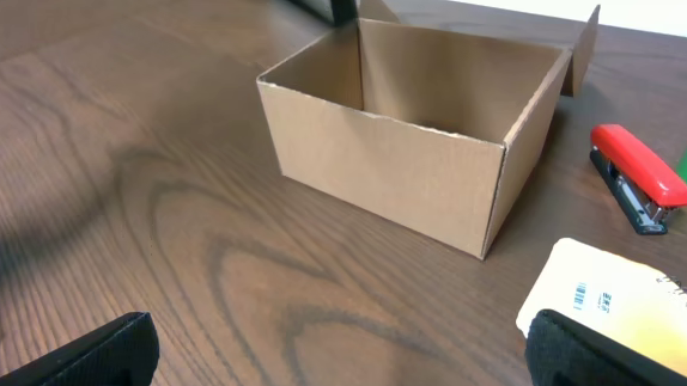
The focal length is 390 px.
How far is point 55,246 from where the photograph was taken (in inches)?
13.03

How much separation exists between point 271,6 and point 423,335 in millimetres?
709

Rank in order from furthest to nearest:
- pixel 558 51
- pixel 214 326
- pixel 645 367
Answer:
pixel 558 51
pixel 214 326
pixel 645 367

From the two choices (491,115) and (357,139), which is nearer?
(357,139)

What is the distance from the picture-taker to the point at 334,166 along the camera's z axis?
0.31 m

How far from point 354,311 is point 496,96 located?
217mm

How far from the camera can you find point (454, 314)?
246 mm

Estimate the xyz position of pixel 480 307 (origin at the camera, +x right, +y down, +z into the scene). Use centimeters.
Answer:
(8.8, 7.4, 24.8)

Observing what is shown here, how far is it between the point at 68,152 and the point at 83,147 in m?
0.02

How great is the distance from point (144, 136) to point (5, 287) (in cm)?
20.6

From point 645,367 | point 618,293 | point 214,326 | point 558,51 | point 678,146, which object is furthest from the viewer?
point 678,146

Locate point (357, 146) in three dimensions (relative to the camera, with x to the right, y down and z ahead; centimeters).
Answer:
(1.0, -3.3, 27.6)

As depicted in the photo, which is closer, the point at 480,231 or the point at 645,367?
the point at 645,367

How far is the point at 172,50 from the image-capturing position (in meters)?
0.64

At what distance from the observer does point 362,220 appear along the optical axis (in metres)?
0.32

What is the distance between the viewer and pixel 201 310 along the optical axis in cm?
26.8

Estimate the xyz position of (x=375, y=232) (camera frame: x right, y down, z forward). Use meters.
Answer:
(0.025, 0.031, 0.304)

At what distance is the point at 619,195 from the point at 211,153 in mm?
370

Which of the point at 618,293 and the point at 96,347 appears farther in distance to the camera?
the point at 618,293

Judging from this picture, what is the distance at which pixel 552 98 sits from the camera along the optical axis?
0.27 metres

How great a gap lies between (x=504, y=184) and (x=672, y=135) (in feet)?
0.77

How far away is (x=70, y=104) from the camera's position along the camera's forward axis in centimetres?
53.4

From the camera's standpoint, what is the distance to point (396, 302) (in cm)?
25.7
